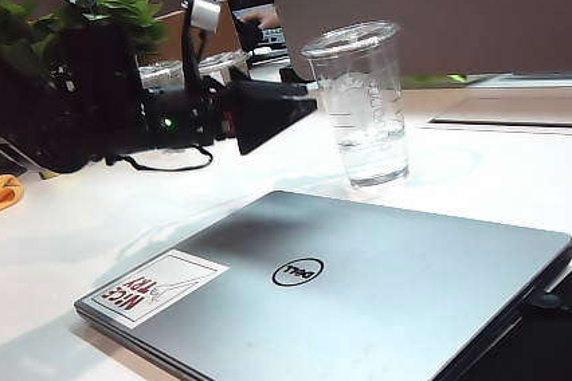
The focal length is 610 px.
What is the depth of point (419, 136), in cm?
73.0
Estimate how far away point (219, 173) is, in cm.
78.9
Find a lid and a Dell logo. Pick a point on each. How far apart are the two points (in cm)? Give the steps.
Lid: pixel (363, 36), depth ≈ 55.6 cm
Dell logo: pixel (297, 271), depth ≈ 45.5 cm
Gap across the image ≈ 22.0 cm
Depth gap = 55.6 − 45.5 = 10.1 cm
Total distance = √(gap across the image² + depth gap²) = √(22.0² + 10.1²) = 24.2 cm
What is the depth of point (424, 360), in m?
0.331
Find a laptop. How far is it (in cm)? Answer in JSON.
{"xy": [324, 315], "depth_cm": 39.3}
